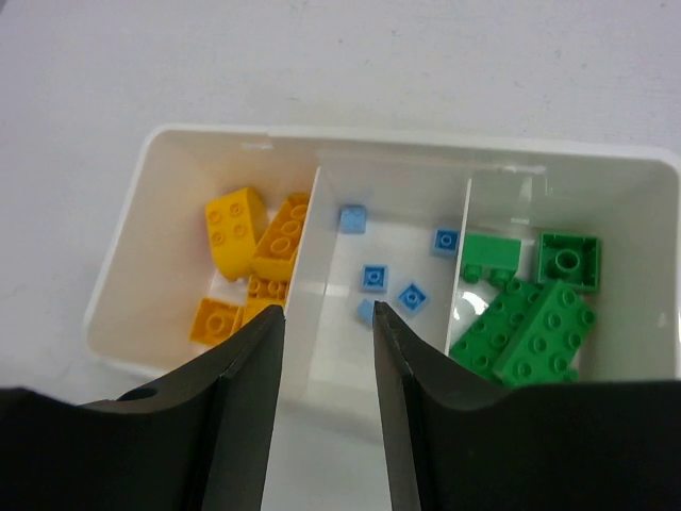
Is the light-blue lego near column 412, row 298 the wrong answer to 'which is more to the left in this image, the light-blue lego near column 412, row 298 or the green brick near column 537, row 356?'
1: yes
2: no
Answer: 2
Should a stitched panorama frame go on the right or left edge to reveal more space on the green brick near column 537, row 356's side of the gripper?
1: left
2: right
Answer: 2
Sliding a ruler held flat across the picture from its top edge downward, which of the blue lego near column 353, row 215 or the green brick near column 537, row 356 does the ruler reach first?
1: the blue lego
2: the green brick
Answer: 1
